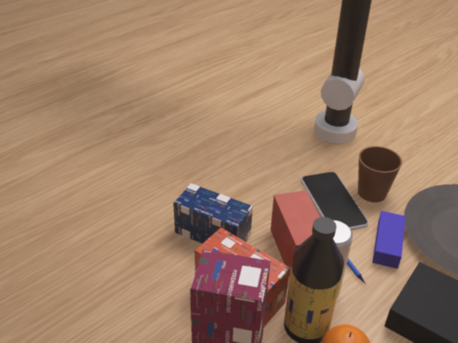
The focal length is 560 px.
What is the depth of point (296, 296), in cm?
76.9
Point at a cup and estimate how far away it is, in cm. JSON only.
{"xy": [376, 180], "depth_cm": 102.0}
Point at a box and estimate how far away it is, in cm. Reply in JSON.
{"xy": [228, 299], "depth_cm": 68.2}
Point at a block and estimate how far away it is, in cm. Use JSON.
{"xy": [389, 239], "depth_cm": 94.7}
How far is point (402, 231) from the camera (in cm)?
96.2
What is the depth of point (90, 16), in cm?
167.5
